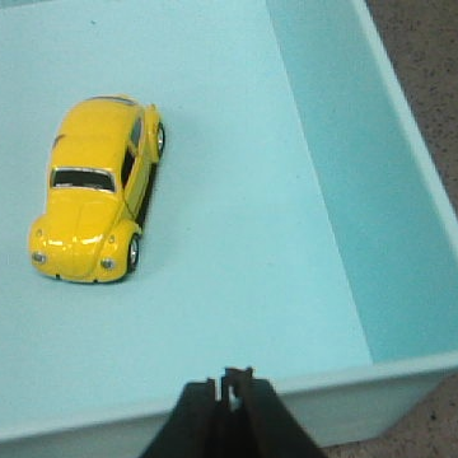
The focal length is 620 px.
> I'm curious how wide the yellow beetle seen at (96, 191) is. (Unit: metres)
0.046
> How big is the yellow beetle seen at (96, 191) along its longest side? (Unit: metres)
0.091
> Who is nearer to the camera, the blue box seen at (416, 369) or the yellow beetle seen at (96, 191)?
blue box
